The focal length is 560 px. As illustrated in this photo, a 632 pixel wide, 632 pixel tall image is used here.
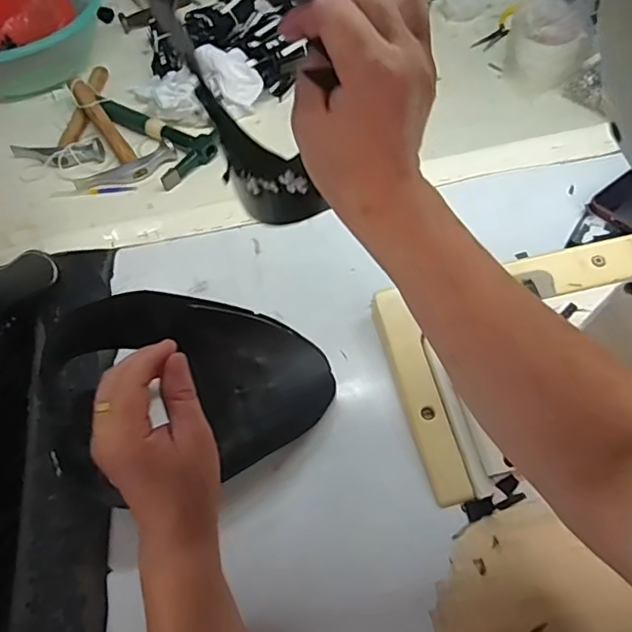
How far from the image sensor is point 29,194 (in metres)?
0.770

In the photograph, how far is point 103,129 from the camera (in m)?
0.817

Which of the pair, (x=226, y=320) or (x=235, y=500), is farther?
(x=226, y=320)

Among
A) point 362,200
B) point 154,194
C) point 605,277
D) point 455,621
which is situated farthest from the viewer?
point 154,194

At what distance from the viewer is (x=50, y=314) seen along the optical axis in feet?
1.863

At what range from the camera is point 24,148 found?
822 mm

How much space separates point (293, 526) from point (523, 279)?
0.302 meters

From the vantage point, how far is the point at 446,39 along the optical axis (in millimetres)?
945

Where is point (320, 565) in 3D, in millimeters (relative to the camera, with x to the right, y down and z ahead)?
(4, 183, 410)

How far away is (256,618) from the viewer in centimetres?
38.5

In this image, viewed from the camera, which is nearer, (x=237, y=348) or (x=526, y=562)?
(x=526, y=562)

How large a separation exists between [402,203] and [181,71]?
69.8 cm

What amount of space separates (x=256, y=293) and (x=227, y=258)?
5.9cm

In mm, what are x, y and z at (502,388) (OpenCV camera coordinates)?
(103, 40, 307)

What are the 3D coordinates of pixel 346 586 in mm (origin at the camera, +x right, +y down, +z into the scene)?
(22, 196, 404)

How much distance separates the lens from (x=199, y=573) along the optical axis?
0.336m

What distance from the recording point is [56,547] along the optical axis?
0.437 metres

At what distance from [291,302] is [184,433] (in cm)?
24.4

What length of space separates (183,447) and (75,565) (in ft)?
0.582

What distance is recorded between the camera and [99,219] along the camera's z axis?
747 millimetres

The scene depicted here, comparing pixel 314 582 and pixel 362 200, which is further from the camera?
pixel 314 582

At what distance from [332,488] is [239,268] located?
25.6cm

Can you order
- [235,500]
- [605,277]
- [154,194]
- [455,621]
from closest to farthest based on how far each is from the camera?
[455,621] → [235,500] → [605,277] → [154,194]
